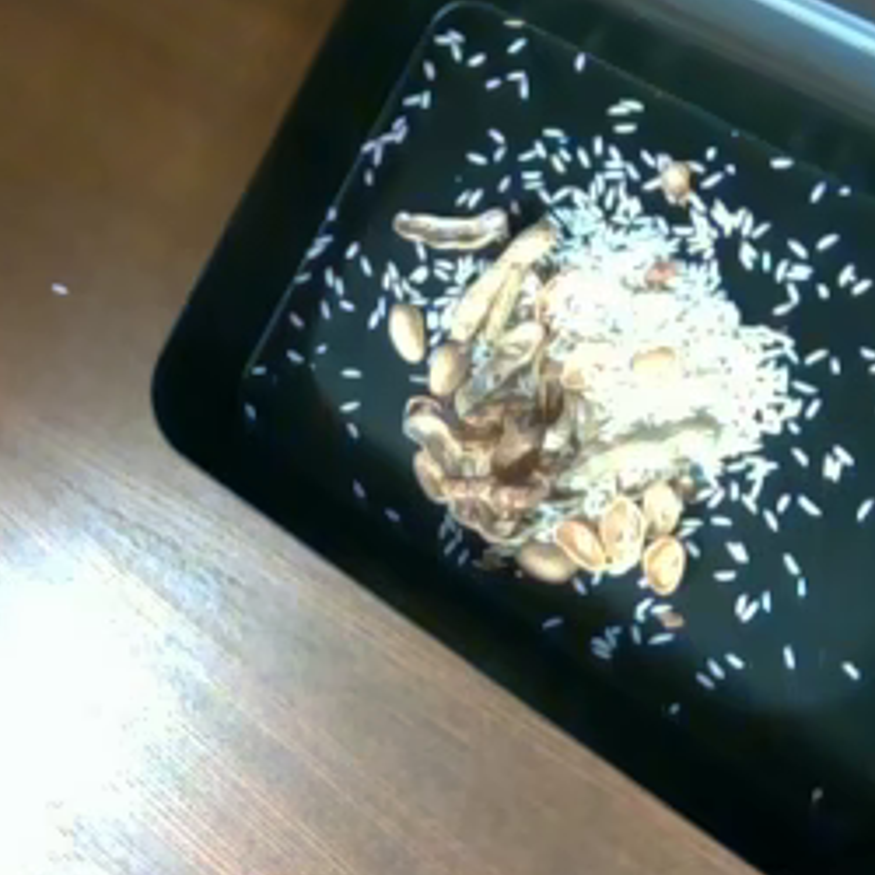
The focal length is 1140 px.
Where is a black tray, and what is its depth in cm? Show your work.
Position in the image: (820, 757)
Endpoints: (528, 701), (838, 116)
Size in the image = √((838 - 528)² + (701 - 116)²) = 662 px
True size ≈ 20.1 cm
Depth = focal length · true size / size in the image = 1140 · 20.1 / 662 = 34.6 cm
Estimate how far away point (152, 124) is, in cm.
42.9
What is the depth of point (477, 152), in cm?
38.0
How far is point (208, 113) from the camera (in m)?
0.421
